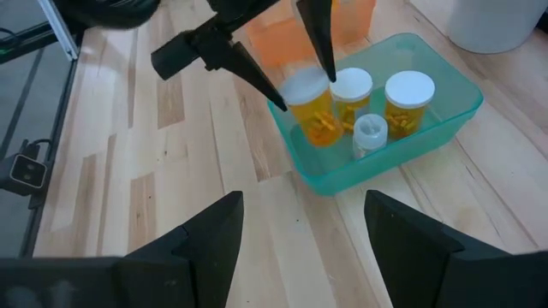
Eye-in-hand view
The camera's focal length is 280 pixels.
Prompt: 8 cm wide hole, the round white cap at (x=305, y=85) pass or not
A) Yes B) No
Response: A)

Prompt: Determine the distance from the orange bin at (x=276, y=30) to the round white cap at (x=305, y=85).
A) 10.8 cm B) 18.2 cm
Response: B)

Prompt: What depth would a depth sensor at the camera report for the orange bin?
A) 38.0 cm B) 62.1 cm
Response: A)

